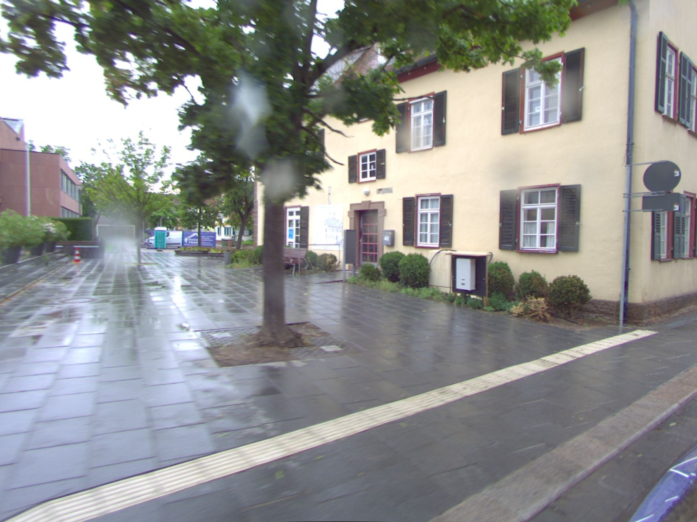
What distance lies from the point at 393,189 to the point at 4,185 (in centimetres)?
3513

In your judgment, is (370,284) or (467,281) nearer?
(467,281)

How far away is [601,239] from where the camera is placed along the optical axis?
381 inches

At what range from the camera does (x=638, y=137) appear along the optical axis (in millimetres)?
9052

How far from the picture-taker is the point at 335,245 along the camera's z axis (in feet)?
55.8

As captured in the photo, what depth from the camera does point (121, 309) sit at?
8.28m

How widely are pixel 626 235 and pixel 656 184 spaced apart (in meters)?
1.10

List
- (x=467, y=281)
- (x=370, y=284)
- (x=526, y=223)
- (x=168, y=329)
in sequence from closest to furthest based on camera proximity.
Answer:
(x=168, y=329) < (x=467, y=281) < (x=526, y=223) < (x=370, y=284)

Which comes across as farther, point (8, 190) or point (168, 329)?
point (8, 190)

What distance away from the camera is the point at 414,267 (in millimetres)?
12485

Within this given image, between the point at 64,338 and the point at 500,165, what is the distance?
10293mm

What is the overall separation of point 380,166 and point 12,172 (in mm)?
34217

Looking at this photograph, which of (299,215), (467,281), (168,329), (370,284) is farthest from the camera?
(299,215)

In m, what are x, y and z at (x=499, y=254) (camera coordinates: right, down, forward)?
(4.01, -0.17, 11.63)

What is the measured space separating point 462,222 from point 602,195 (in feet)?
12.0

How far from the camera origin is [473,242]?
12201 mm

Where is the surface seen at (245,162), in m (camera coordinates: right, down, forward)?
(-1.31, -1.21, 5.46)

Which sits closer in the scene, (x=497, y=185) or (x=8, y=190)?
(x=497, y=185)

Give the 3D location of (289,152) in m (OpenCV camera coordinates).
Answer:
(-0.69, -1.23, 5.06)

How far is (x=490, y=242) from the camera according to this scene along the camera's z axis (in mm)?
11790

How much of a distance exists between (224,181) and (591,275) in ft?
27.5

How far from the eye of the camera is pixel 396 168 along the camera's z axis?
14.3 meters

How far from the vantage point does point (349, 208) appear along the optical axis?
16335 millimetres
